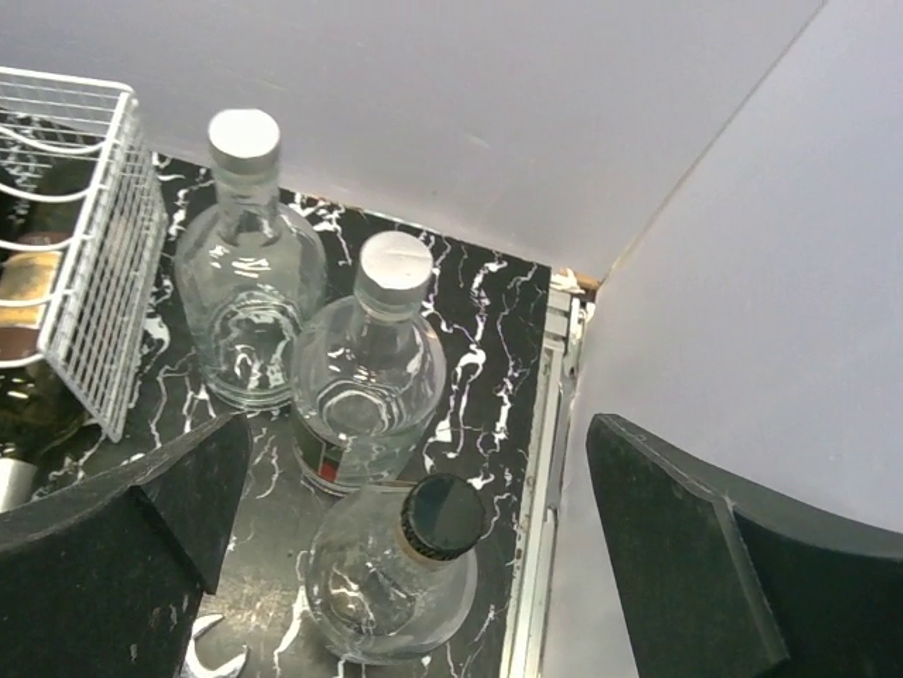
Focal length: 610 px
Passing an item from the spot of the ribbed black cap @ [443, 516] to the spot of the wine bottle @ [23, 408], which image direction does it move: left or right?
Left
If the camera's near clipping plane were pushed steadily outward, which of the ribbed black cap @ [443, 516] or the wine bottle @ [23, 408] would get clipped first?
The ribbed black cap
If this photo were flipped left to right, would the ribbed black cap @ [443, 516] appear to the right or left of the wine bottle @ [23, 408]?
Left
